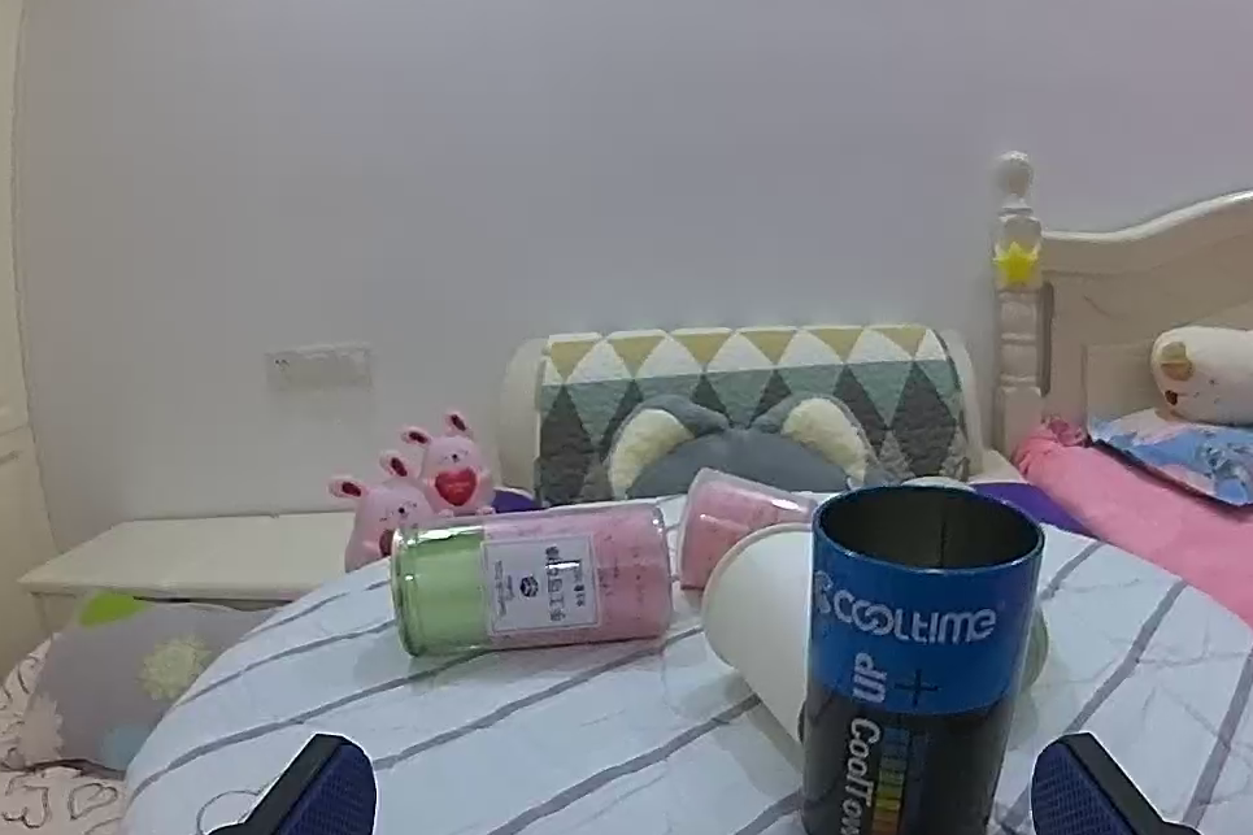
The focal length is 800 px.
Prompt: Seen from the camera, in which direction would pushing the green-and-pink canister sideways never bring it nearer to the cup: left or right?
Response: left

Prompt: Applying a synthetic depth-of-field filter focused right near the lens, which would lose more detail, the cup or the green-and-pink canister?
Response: the green-and-pink canister

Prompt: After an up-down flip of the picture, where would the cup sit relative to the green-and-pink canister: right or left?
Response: right

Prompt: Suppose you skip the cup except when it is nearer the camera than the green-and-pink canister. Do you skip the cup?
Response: no

